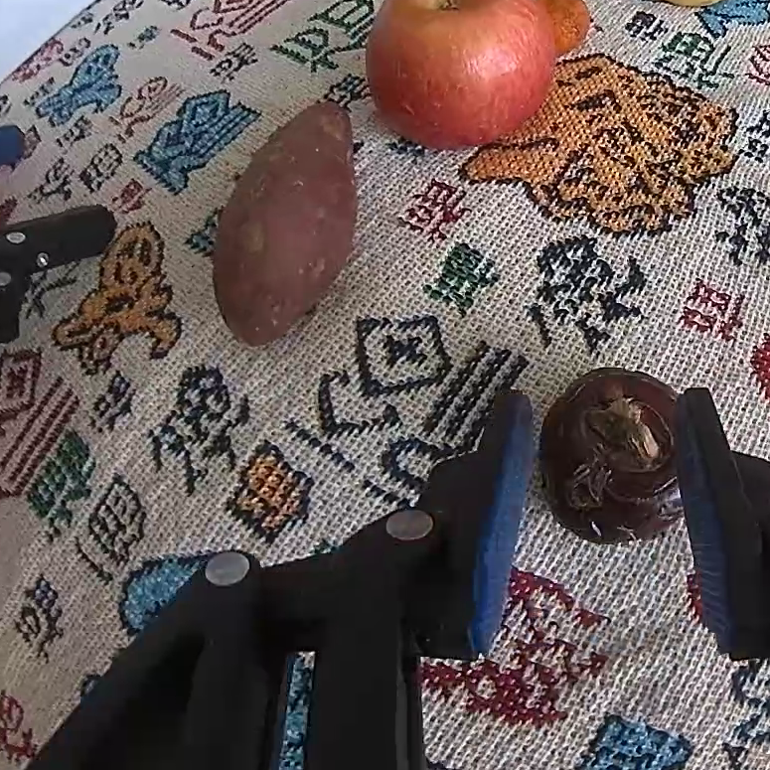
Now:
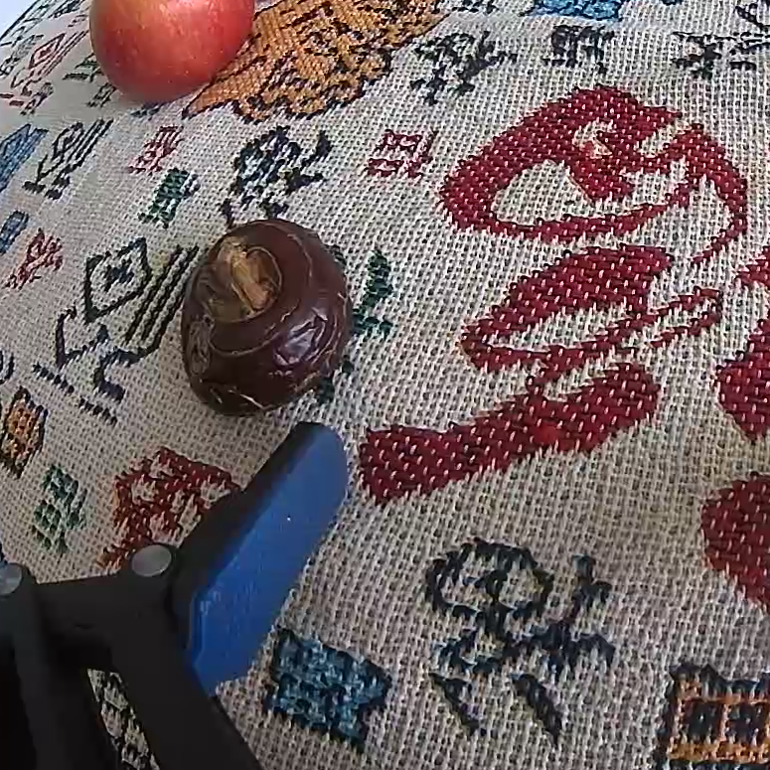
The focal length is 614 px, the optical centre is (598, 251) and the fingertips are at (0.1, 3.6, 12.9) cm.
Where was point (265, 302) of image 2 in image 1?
[657, 458]
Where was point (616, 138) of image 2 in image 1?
out of view
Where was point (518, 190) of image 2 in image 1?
out of view
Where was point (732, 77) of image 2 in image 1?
out of view
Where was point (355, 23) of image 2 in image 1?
[646, 132]
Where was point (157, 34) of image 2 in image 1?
[470, 97]
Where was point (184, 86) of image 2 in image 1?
[463, 144]
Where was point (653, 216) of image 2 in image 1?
out of view
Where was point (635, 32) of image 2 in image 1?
out of view
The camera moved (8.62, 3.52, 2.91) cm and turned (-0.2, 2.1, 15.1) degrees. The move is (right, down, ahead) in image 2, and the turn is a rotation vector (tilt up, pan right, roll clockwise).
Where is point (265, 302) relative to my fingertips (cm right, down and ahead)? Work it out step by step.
Match in image 1: (657, 458)
Lens distortion: too large to triangulate
Depth ≈ 10.7 cm
Right of the camera ≈ -6.5 cm
Down from the camera ≈ 1.0 cm
Offset = (right, down, depth) − fingertips = (-6.5, 1.0, 10.7) − (0.1, 3.6, 12.9) = (-6.6, -2.6, -2.2) cm
Between the fingers? no
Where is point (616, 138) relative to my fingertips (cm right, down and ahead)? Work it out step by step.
Match in image 1: out of view, so can't triangulate
Depth ≈ 16.0 cm
Right of the camera = (x − centre x) × depth ÷ focal length = (616 − 598) × 16.0 ÷ 614 = 0.5 cm
Down from the camera = (y − centre y) × depth ÷ focal length = (138 − 251) × 16.0 ÷ 614 = -2.9 cm
Offset = (right, down, depth) − fingertips = (0.5, -2.9, 16.0) − (0.1, 3.6, 12.9) = (0.4, -6.5, 3.1) cm
Between the fingers? no
